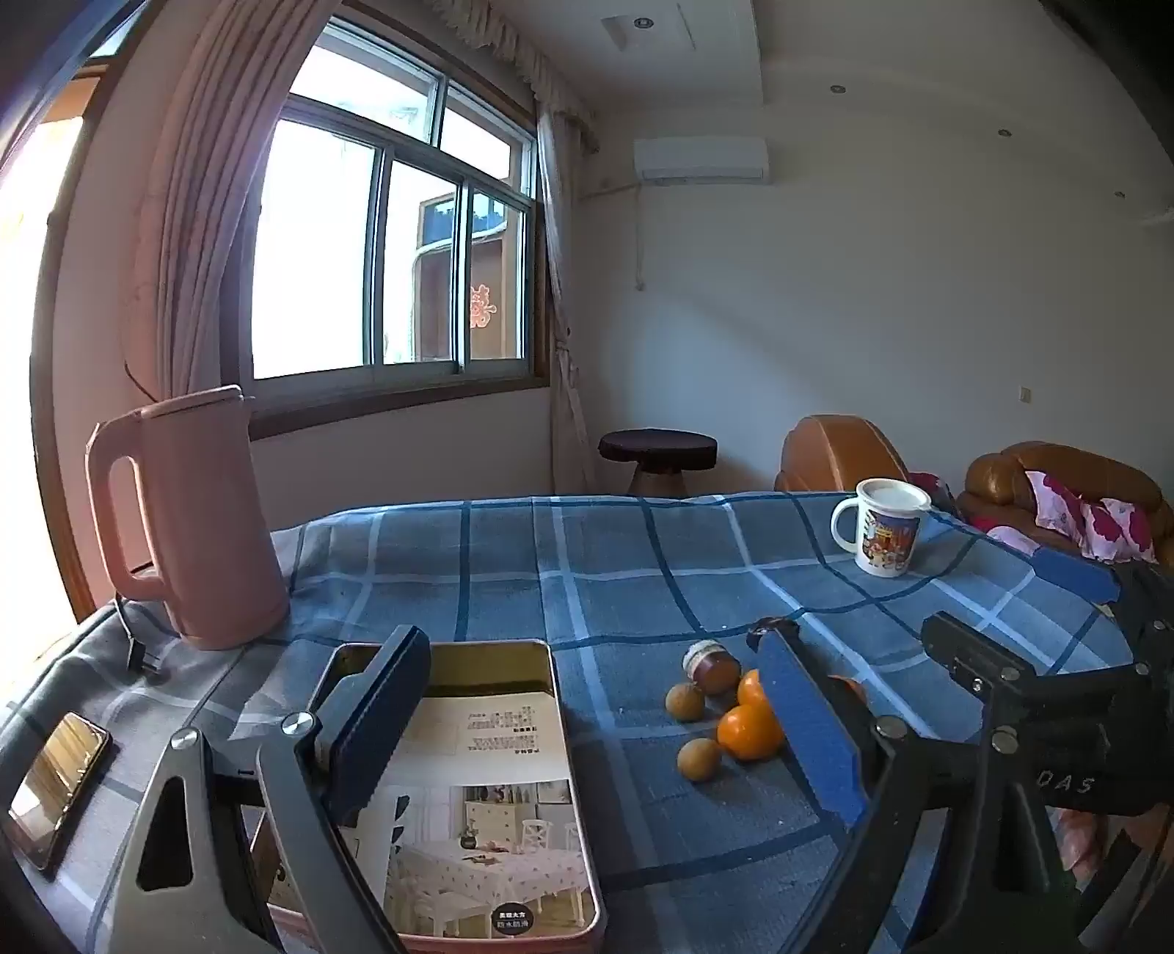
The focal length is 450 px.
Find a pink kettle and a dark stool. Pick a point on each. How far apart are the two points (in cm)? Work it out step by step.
Pink kettle: at (218, 581), depth ≈ 29.6 cm
Dark stool: at (658, 452), depth ≈ 218.2 cm
Difference across the image ≈ 74.0 cm
Depth difference = 218.2 − 29.6 = 188.6 cm
Total distance = √(difference across the image² + depth difference²) = √(74.0² + 188.6²) = 202.6 cm
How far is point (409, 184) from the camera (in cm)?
135.9
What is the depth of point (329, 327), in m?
1.219
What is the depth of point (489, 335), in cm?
217.2
